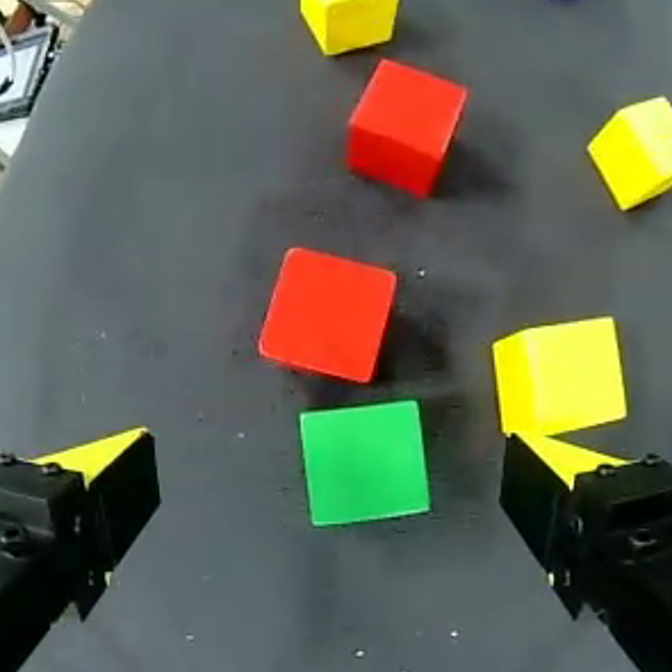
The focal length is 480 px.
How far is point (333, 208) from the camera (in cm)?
16.3
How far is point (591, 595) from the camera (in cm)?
5.9
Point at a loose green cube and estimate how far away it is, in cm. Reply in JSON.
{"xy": [365, 463], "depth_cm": 11.1}
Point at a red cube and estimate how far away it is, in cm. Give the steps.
Location: (329, 315)
Endpoints: (271, 300), (385, 331)
Span in pixels = √((385 - 271)² + (331 - 300)²) = 118 px
Real span ≈ 3.0 cm
Depth = focal length × real span / span in pixels = 480 × 3.0 / 118 = 12.2 cm
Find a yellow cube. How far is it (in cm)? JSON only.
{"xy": [559, 374], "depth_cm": 11.8}
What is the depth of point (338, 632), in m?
0.122
